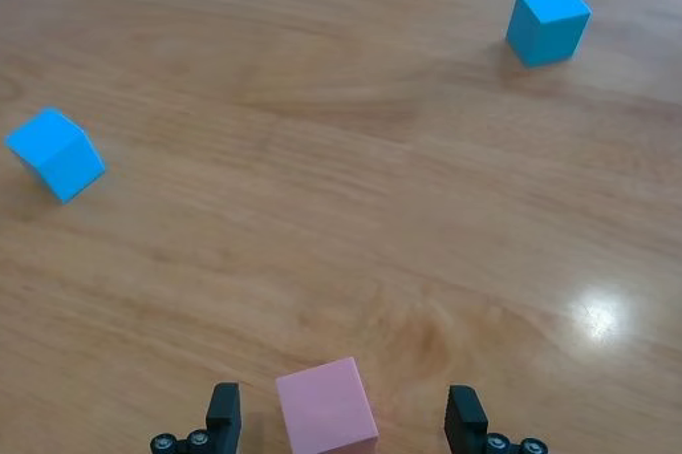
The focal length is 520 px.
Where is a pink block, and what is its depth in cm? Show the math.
Location: (331, 422)
Edges: (286, 427), (368, 403)
Span in the image = √((368 - 286)² + (427 - 403)²) = 85 px
Real span ≈ 2.9 cm
Distance = focal length × real span / span in the image = 520 × 2.9 / 85 = 17.7 cm
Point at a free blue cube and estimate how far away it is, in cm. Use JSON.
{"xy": [551, 16], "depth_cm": 28.4}
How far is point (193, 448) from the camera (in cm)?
14.3
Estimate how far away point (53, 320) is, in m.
0.24
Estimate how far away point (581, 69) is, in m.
0.30
